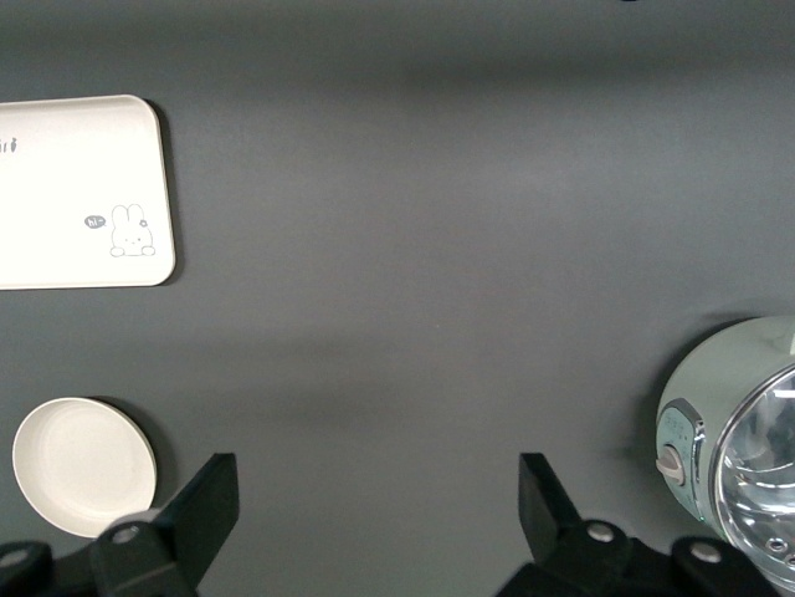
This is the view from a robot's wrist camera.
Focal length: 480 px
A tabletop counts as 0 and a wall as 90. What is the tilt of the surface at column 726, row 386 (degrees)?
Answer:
approximately 87°
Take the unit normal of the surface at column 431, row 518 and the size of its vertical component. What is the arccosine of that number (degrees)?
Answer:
approximately 0°
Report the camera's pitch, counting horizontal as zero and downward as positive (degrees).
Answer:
approximately 78°
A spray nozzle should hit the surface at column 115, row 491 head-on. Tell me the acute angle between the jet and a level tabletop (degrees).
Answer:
approximately 90°
